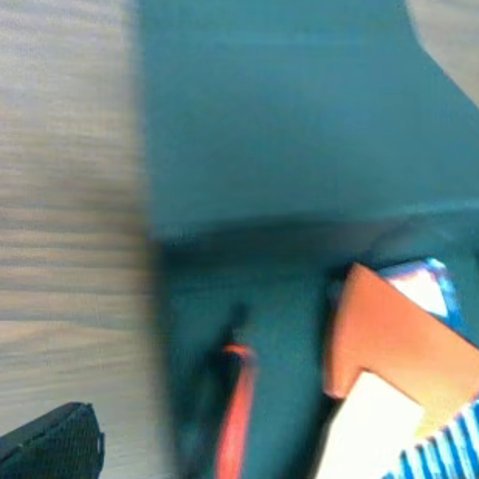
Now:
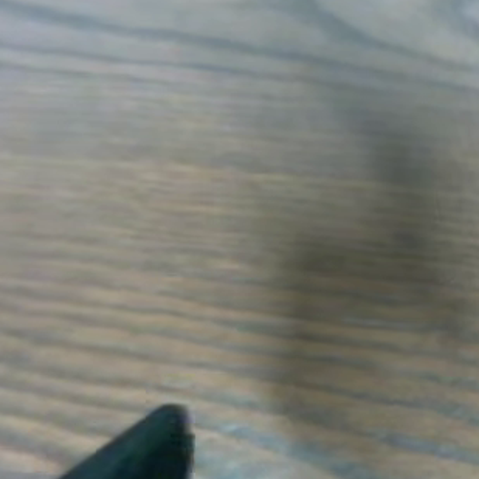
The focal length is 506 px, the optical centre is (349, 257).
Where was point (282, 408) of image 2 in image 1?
out of view
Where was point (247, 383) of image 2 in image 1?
out of view
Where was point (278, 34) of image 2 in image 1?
out of view
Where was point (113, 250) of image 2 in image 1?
out of view
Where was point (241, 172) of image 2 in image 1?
out of view
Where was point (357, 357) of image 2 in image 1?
out of view
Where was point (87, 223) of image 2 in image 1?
out of view
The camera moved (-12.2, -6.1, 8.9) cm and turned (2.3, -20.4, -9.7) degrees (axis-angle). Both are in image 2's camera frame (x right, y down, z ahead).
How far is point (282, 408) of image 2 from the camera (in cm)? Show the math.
Same point in image 1: out of view, so can't triangulate
Depth by eye ~ 20.8 cm
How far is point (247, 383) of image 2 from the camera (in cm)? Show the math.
Same point in image 1: out of view, so can't triangulate
Depth by eye ~ 21.1 cm
